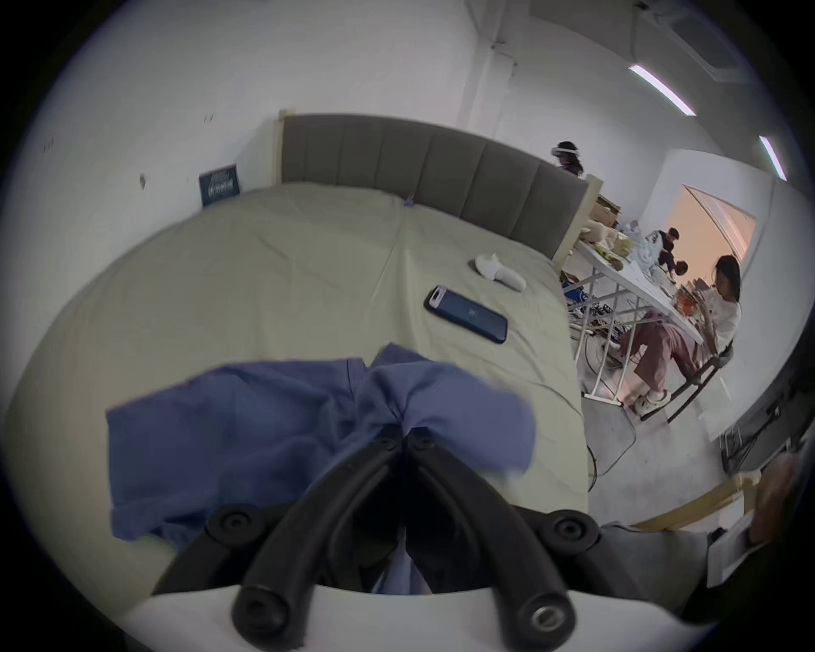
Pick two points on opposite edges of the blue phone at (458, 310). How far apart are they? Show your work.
Real size ~ 15.1 cm
Endpoints: (428, 295), (506, 334)
Size in the image = sqrt((506 - 428)**2 + (334 - 295)**2) = 87 px
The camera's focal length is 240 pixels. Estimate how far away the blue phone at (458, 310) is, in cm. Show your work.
Depth = focal length * real size / size in the image = 240 * 15.1 / 87 = 41.7 cm
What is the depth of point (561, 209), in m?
0.560
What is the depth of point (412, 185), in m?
0.677
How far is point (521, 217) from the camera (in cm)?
62.3
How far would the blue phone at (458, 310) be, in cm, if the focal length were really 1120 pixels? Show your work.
Depth = focal length * real size / size in the image = 1120 * 15.1 / 87 = 194.4 cm
